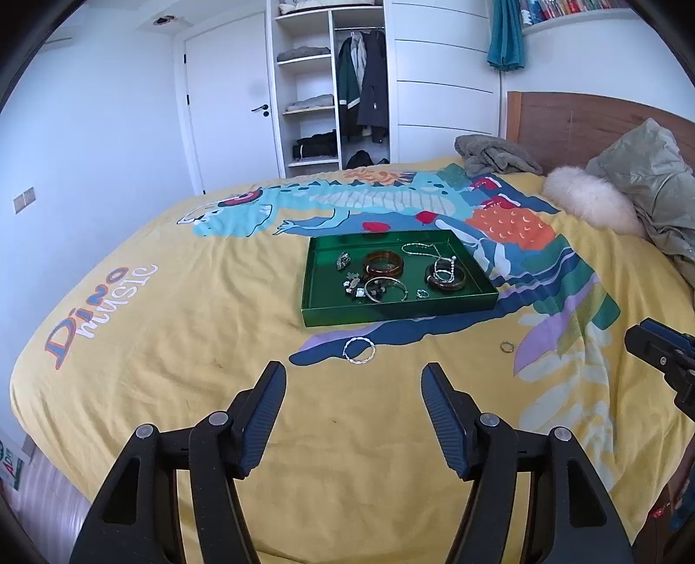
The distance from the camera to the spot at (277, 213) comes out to 75.7cm.
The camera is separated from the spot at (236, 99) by 167.8cm.
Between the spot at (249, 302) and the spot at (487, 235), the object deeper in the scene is the spot at (487, 235).
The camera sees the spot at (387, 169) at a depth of 116.3cm.
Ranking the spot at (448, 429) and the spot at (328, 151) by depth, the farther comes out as the spot at (328, 151).
